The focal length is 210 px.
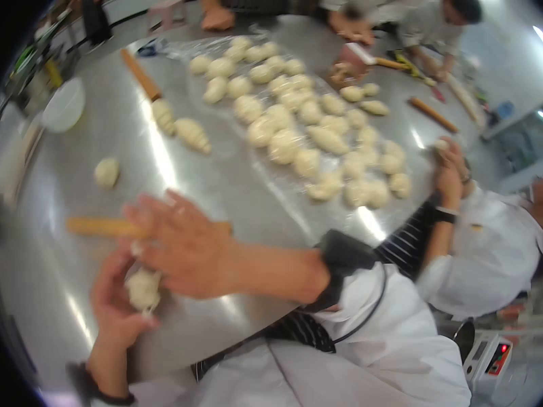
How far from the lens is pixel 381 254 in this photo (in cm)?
52.7

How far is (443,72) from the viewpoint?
66.6 centimetres

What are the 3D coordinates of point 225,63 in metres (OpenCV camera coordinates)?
(-0.104, -0.293, 0.356)

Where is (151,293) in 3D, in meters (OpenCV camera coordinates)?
(-0.145, 0.104, 0.199)

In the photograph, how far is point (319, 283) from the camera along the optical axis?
23.1cm

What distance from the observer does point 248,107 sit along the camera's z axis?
33.7 cm

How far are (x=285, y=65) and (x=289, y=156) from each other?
9.79 inches

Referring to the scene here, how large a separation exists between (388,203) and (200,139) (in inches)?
14.06

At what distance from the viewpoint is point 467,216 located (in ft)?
1.122

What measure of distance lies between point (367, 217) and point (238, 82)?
35.8cm

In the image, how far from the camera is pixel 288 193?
32.4 cm

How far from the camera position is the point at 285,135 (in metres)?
0.332

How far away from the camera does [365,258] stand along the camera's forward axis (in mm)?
214

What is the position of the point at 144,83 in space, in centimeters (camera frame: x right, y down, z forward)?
(-26.4, -24.1, 31.1)

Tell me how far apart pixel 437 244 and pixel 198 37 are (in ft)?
2.844

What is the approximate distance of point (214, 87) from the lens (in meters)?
0.330
